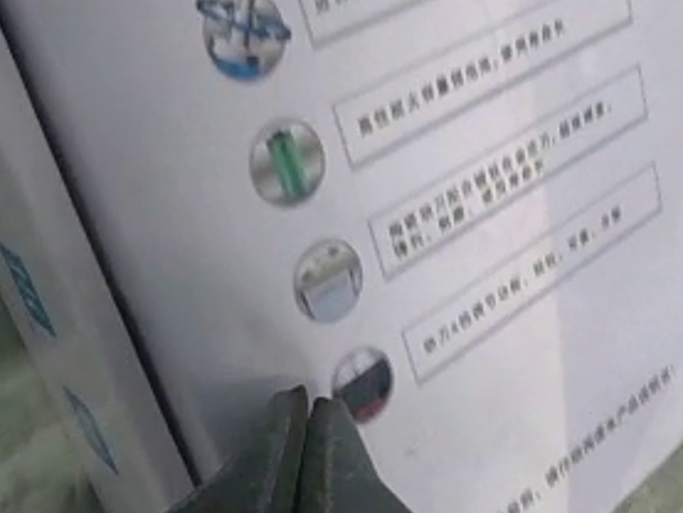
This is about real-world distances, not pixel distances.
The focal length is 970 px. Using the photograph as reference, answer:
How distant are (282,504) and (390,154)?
0.08 meters

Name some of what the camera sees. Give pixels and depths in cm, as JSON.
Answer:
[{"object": "lid", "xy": [504, 124], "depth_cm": 17.8}]

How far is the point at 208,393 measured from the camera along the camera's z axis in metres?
0.15

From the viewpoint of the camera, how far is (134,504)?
0.18m

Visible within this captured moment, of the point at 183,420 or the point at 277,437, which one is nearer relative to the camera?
the point at 277,437

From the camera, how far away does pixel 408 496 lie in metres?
0.18

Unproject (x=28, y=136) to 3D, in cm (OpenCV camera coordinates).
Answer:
(-4.3, -1.6, 13.3)

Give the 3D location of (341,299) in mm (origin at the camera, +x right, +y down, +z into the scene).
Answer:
(0, 7, 162)

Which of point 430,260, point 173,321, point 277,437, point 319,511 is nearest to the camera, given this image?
point 319,511

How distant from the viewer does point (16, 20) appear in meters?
0.13

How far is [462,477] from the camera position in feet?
0.60

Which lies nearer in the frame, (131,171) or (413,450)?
(131,171)

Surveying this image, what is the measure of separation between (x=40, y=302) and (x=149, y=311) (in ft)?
0.09

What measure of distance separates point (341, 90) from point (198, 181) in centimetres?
2.9

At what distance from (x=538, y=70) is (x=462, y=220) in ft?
0.11

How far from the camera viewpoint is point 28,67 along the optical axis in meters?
0.13

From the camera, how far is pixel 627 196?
201 millimetres

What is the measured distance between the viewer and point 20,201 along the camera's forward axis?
13.7 cm
